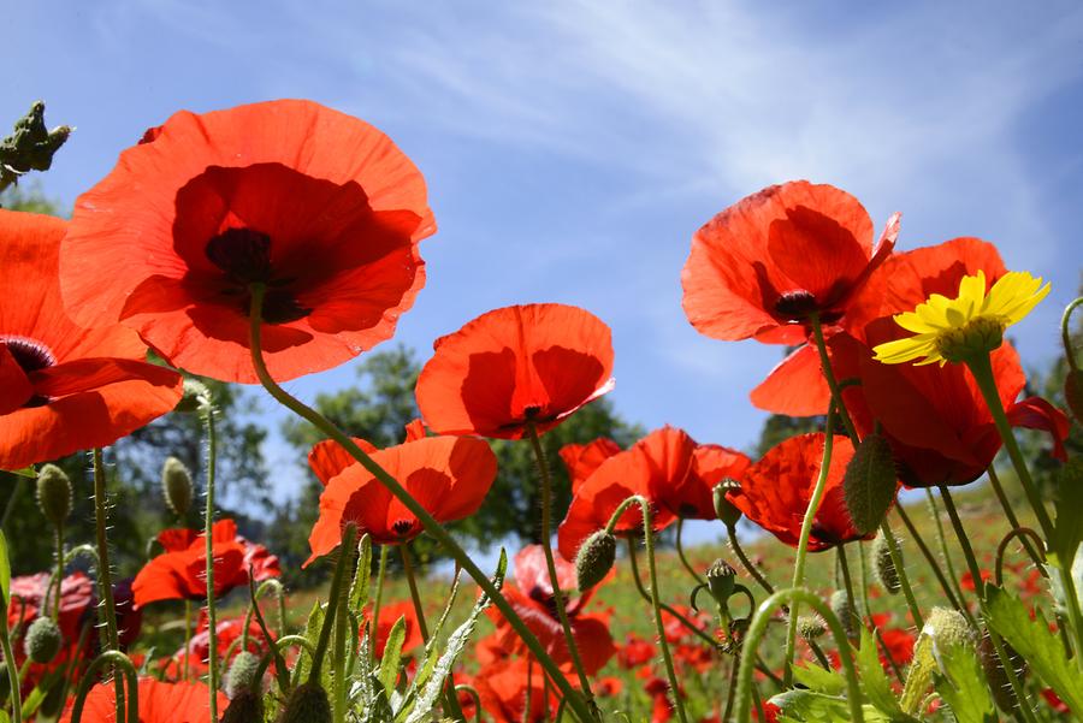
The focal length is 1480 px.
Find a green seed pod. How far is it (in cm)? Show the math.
Location: (870, 484)
Edge pixels: (864, 533), (875, 434)
Size in pixels = sqrt((875 - 864)^2 + (533 - 434)^2) = 100 px
Actual size ≈ 2.2 cm
Depth = focal length * actual size / size in pixels = 1480 * 2.2 / 100 = 32.6 cm
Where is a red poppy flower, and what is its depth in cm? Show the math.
Location: (248, 233)
Edge pixels: (64, 255), (432, 223)
Size in pixels = sqrt((432 - 64)^2 + (255 - 223)^2) = 369 px
Actual size ≈ 7.9 cm
Depth = focal length * actual size / size in pixels = 1480 * 7.9 / 369 = 31.7 cm
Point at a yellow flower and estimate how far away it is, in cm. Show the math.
Location: (964, 320)
Edge pixels: (876, 360), (1048, 284)
Size in pixels = sqrt((1048 - 876)^2 + (360 - 284)^2) = 188 px
Actual size ≈ 4.1 cm
Depth = focal length * actual size / size in pixels = 1480 * 4.1 / 188 = 32.3 cm
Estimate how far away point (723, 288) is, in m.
0.405
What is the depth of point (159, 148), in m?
0.309
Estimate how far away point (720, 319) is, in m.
0.415
